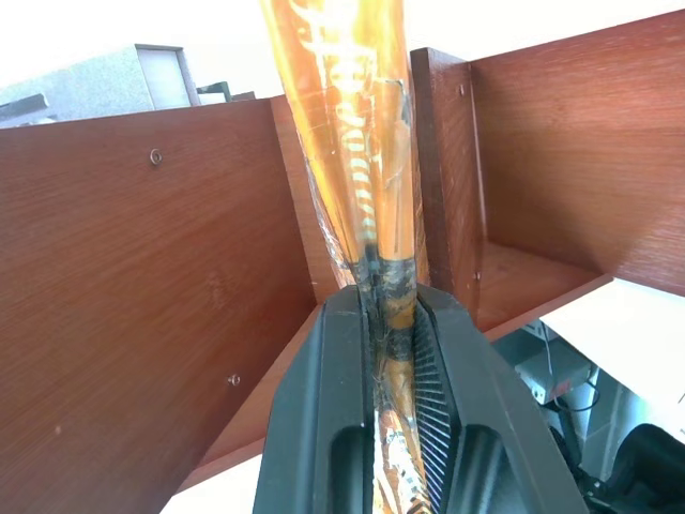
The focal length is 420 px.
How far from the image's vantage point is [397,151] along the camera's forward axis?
75 mm

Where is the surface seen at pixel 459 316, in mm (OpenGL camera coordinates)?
(22, -11, -78)

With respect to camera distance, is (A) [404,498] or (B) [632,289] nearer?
(A) [404,498]

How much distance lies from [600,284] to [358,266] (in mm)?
321

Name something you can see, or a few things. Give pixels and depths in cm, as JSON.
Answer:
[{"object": "book", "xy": [353, 161], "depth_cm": 7.4}]

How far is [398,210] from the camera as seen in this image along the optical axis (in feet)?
0.26

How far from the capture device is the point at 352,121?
0.235 feet

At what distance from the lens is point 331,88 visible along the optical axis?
0.233ft

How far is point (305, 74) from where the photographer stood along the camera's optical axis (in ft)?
0.24

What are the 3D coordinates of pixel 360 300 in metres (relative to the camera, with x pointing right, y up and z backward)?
(0.003, -0.008, -0.082)

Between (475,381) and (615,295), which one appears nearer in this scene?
(475,381)

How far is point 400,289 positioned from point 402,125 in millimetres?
30

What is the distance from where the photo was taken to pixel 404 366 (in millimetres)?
88

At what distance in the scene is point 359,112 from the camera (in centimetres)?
7.1

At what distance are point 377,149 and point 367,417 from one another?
0.04 metres

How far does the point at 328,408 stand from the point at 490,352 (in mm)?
29

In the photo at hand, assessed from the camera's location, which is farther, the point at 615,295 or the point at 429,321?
the point at 615,295

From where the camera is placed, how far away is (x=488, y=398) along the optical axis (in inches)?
2.51
